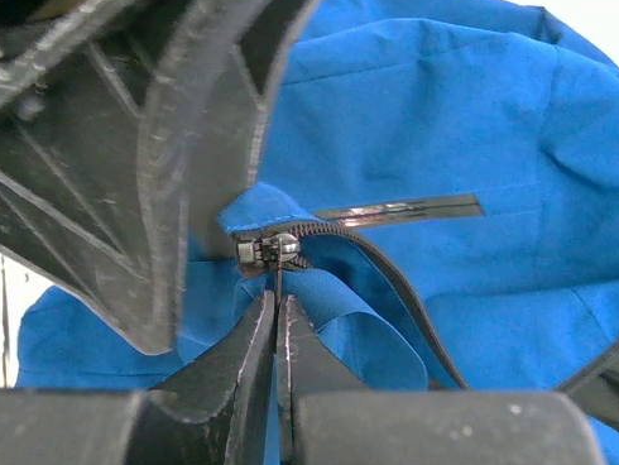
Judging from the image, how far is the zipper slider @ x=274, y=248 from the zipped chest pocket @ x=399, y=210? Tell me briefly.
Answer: Estimated: 19 centimetres.
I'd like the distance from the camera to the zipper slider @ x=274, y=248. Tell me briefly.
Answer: Roughly 15 centimetres from the viewpoint.
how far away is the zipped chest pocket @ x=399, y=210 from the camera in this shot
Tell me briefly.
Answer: Somewhere near 33 centimetres.
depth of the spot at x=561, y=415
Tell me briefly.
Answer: Depth: 3 centimetres.
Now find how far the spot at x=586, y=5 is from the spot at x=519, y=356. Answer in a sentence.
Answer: My estimate is 33 centimetres.
